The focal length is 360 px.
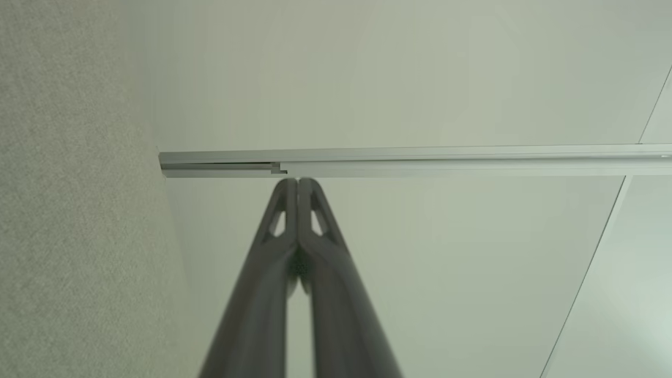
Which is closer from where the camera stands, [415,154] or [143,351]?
[143,351]

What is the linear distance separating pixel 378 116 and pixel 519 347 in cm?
77.2

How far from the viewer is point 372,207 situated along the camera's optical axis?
78.2 cm

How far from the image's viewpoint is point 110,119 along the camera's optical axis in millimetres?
261

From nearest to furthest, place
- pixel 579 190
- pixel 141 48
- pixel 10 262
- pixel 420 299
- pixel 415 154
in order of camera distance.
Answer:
1. pixel 10 262
2. pixel 141 48
3. pixel 415 154
4. pixel 579 190
5. pixel 420 299

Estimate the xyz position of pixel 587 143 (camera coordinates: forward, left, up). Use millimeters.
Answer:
(740, -496, 92)

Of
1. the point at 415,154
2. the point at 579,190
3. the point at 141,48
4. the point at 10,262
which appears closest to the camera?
the point at 10,262

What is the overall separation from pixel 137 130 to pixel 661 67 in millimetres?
888

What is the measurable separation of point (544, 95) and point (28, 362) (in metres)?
0.794

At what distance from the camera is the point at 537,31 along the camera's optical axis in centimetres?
63.2

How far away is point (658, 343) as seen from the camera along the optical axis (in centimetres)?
101.2

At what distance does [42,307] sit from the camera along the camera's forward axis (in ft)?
0.616

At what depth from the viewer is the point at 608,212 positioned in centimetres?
82.3

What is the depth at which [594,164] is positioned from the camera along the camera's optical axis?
2.508 ft

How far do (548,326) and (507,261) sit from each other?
26.7 cm

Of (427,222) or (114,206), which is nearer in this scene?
(114,206)

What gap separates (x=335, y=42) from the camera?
610 mm

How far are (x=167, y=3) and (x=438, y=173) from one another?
0.594m

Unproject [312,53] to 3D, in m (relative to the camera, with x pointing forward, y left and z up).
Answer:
(0.615, 0.043, 0.238)

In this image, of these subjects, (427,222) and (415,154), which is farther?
(427,222)

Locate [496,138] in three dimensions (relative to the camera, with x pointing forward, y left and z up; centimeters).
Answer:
(72.4, -31.2, 10.0)

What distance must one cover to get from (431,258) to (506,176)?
245 millimetres

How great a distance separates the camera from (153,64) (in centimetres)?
59.7
